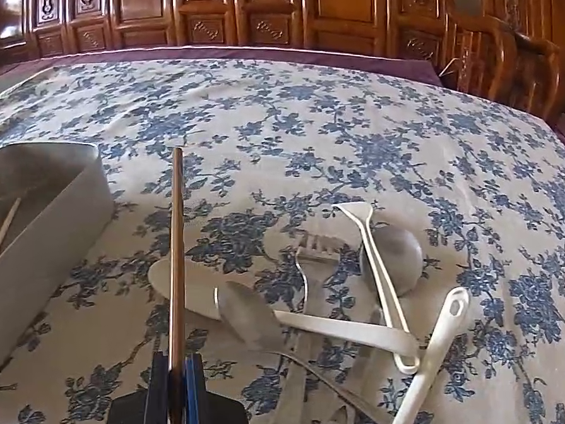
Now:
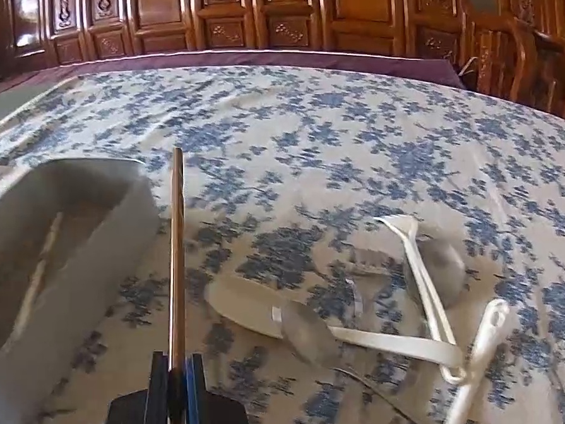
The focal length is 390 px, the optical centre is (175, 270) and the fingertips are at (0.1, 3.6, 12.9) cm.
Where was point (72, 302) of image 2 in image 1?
[18, 282]
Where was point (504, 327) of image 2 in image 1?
[466, 317]
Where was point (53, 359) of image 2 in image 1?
[0, 337]
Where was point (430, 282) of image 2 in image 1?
[384, 270]
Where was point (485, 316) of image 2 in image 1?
[444, 306]
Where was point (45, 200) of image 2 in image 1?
[5, 184]
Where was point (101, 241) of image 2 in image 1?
[49, 221]
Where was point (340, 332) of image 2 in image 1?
[286, 316]
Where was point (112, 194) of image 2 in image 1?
[68, 178]
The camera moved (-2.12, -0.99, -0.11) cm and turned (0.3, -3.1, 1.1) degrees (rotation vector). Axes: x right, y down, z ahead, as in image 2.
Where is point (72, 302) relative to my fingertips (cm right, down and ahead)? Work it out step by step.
In image 1: (18, 282)
Lens distortion: too large to triangulate
Depth ≈ 22.1 cm
Right of the camera ≈ -6.0 cm
Down from the camera ≈ 1.9 cm
From the fingertips = (right, down, depth) - fingertips = (-6.0, 1.9, 22.1) - (0.1, 3.6, 12.9) = (-6.1, -1.7, 9.2) cm
Between the fingers? no
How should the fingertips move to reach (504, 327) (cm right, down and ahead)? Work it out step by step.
In image 1: (466, 317)
Lens distortion: too large to triangulate
Depth ≈ 17.3 cm
Right of the camera ≈ 20.2 cm
Down from the camera ≈ 3.5 cm
From the fingertips = (right, down, depth) - fingertips = (20.2, 3.5, 17.3) - (0.1, 3.6, 12.9) = (20.1, -0.1, 4.4) cm
Between the fingers? no
